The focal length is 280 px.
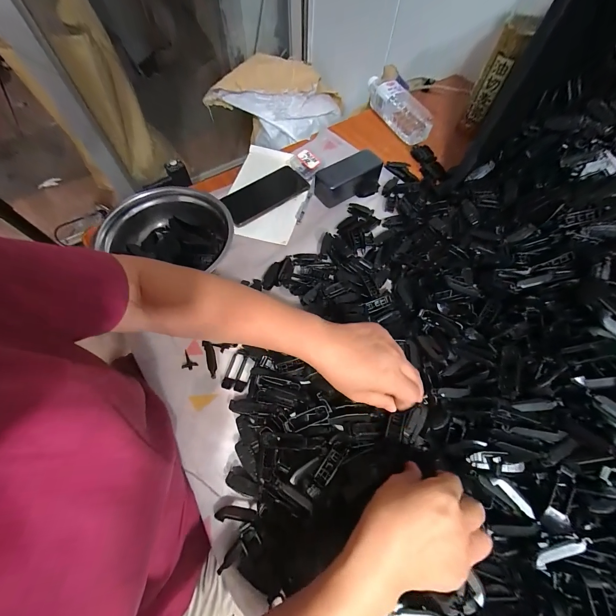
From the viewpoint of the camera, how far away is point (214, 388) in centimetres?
39.1

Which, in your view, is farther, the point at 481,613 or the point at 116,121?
the point at 116,121

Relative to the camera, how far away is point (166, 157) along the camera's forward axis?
1.29 m

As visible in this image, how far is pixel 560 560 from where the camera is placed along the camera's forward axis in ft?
0.86

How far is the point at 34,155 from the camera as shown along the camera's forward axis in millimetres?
1193

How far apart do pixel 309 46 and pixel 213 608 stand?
151.5 centimetres

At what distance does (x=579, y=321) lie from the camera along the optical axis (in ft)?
1.01

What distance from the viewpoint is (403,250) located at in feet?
1.55

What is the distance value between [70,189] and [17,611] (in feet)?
5.47

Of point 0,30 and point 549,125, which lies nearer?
point 549,125

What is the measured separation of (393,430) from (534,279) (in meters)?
0.26

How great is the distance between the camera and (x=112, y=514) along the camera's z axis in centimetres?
19.6

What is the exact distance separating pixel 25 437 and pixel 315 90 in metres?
1.22

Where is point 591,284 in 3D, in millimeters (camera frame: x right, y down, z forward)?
(331, -27, 330)

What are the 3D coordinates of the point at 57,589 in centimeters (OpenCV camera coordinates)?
(-14.0, 15.8, 15.9)

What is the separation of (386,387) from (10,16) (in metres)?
1.27

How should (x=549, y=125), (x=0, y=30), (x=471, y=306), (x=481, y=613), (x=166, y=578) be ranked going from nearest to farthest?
(x=481, y=613)
(x=166, y=578)
(x=471, y=306)
(x=549, y=125)
(x=0, y=30)

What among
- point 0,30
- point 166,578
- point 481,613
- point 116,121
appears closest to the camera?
point 481,613

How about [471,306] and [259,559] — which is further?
[471,306]

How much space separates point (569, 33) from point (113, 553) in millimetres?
665

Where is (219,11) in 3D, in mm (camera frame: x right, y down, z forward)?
(-392, -1306, 1247)

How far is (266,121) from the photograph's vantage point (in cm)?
104.9

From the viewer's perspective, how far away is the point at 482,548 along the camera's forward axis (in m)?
0.24
